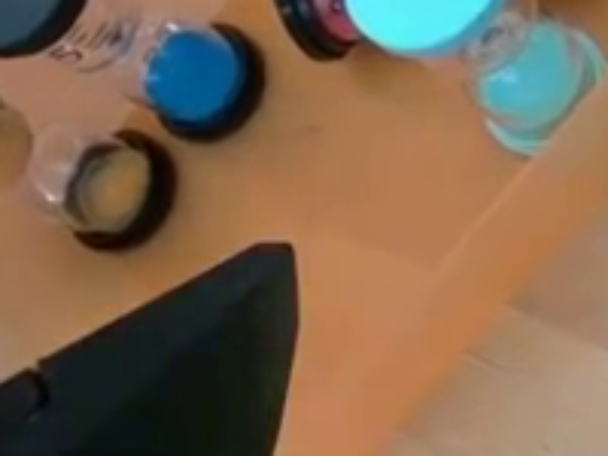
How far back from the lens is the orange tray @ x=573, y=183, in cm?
27.0 cm
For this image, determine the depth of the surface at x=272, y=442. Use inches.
4.1 in
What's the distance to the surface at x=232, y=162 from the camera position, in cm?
37.5 cm
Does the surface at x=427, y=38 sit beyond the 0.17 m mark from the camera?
yes
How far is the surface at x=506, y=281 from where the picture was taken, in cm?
29.1 cm
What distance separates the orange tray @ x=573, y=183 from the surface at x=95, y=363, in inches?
8.3 in
